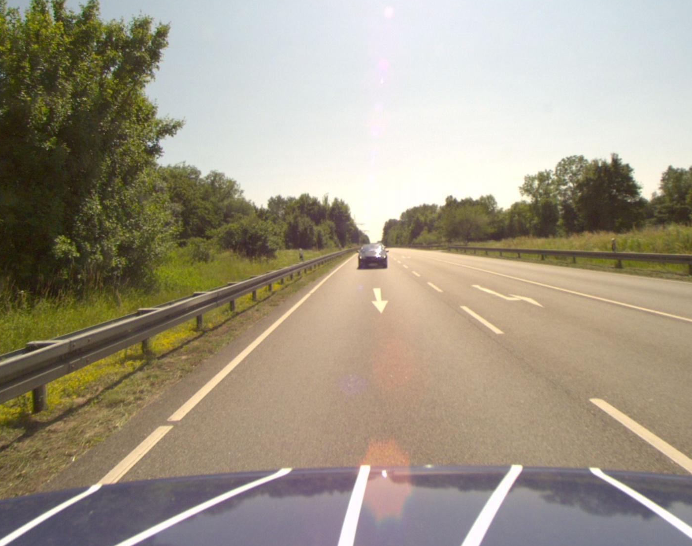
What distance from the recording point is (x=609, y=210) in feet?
153

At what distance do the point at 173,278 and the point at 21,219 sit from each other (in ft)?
20.3

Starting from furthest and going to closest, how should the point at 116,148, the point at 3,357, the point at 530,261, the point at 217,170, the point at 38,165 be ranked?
the point at 217,170
the point at 530,261
the point at 116,148
the point at 38,165
the point at 3,357

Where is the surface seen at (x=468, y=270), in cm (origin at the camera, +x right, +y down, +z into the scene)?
(602, -18, 2164)

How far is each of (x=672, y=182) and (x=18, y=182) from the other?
290ft

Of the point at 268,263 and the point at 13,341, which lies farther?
the point at 268,263

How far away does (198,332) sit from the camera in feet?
26.8

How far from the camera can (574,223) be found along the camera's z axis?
171 ft

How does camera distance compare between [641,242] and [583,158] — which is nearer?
[641,242]

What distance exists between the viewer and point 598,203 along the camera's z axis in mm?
47030

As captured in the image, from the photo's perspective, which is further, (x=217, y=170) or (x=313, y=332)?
(x=217, y=170)

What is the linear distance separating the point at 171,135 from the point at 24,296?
7.61m

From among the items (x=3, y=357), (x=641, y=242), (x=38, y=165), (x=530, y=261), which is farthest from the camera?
(x=530, y=261)

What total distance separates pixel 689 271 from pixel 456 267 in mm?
11086

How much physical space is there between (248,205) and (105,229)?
202ft

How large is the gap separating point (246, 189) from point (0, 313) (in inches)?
2729

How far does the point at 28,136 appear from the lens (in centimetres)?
879

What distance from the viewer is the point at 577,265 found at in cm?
2075

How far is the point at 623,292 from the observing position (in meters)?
12.0

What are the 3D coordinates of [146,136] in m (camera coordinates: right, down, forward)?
(-5.55, -3.87, 12.62)

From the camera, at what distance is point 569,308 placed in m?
9.85

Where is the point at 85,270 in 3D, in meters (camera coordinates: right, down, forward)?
(-5.58, -0.10, 9.96)

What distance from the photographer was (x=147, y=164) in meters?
13.6
